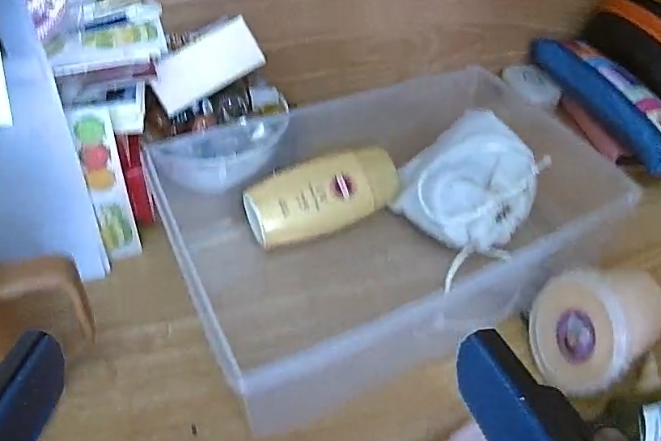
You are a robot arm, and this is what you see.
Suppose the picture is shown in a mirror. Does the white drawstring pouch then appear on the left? yes
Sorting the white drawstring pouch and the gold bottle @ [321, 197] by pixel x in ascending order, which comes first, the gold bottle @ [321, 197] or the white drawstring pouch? the gold bottle
